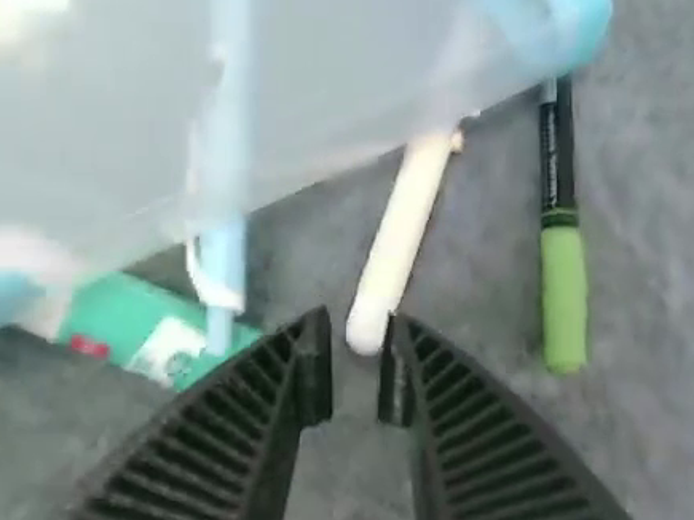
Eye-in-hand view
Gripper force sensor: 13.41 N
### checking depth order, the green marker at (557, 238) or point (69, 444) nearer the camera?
point (69, 444)

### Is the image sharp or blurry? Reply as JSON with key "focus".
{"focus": "blurry"}

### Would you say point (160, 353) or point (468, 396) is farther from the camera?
point (160, 353)

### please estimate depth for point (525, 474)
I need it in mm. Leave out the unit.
94

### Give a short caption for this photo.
Gripper near pens and a pouch

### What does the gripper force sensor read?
The gripper force sensor reads 13.41 N.

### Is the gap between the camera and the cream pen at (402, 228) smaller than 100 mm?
no

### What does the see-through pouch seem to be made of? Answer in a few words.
Translucent plastic

